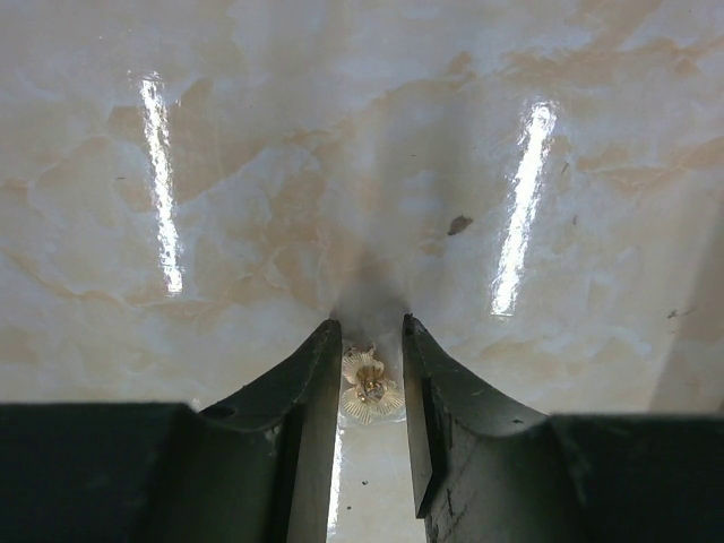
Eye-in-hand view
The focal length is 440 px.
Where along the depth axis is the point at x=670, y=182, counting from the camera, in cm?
Its depth is about 13.5 cm.
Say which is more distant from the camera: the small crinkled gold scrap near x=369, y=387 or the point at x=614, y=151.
The small crinkled gold scrap near x=369, y=387 is more distant.
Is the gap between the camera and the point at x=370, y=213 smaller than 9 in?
Yes
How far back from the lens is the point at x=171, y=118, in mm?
The camera is 123 mm from the point at x=171, y=118.
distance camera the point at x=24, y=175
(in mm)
Roughly 128 mm.
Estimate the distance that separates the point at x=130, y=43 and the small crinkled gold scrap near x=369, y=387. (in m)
About 0.127 m, straight-line.
